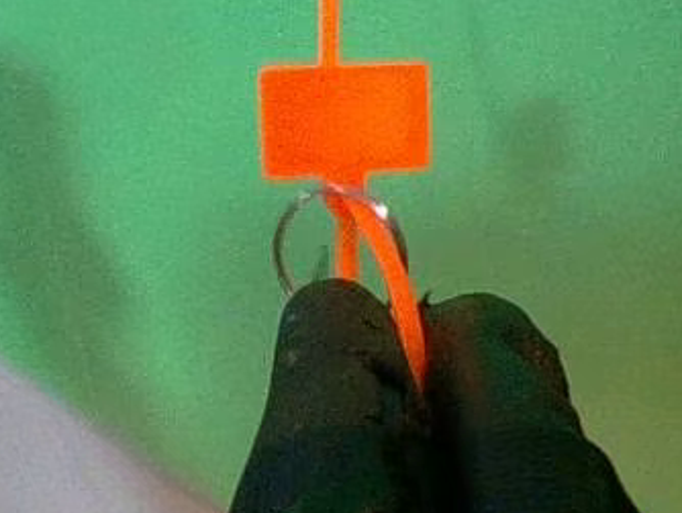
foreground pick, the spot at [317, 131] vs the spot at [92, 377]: the spot at [317, 131]
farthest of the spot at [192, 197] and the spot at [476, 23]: the spot at [192, 197]
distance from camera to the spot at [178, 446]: 299 mm
